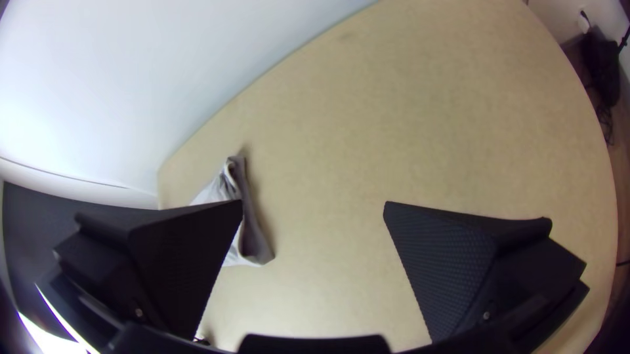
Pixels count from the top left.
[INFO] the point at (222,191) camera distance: 44.3cm
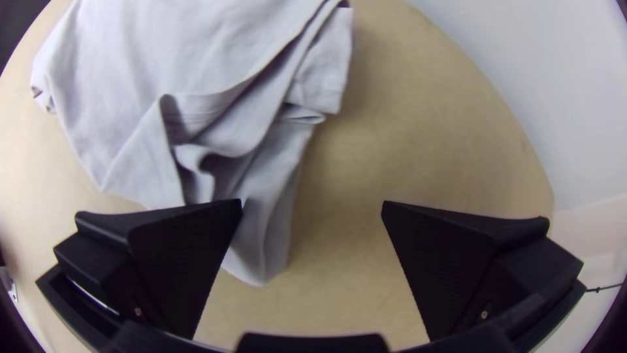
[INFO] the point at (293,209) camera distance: 14.4cm
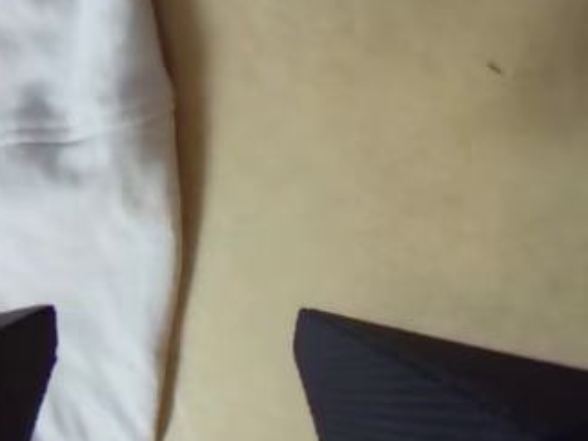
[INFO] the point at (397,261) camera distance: 15.5cm
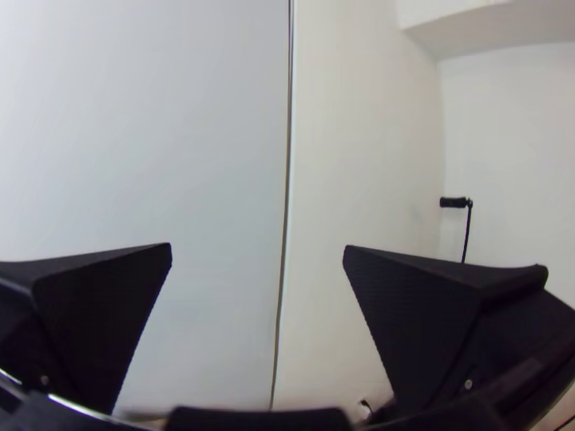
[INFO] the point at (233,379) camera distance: 63.5cm
